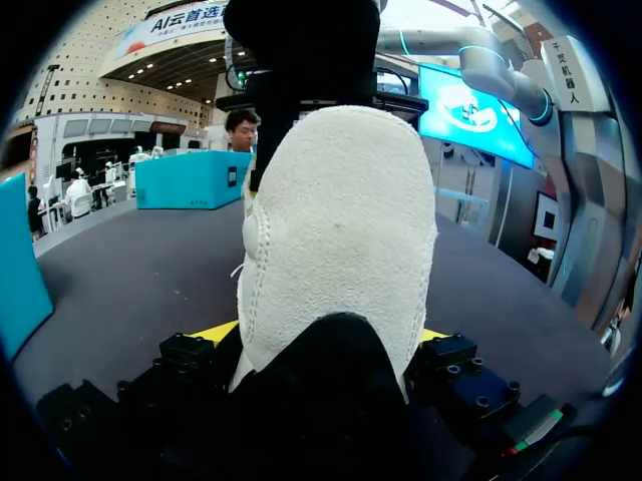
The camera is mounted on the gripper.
When the spot at (154, 143) and the spot at (412, 112) are compared by camera distance, the farther is the spot at (154, 143).
The additional distance from the camera to the spot at (477, 301), beyond the spot at (418, 352), is 9.5 cm.
By my estimate, the spot at (453, 149) is 330.0 cm from the camera.
The actual distance between the spot at (412, 112) and the spot at (473, 120) is close to 162.5 cm.
Out of the spot at (469, 261) and the spot at (473, 120), closest to the camera is the spot at (469, 261).
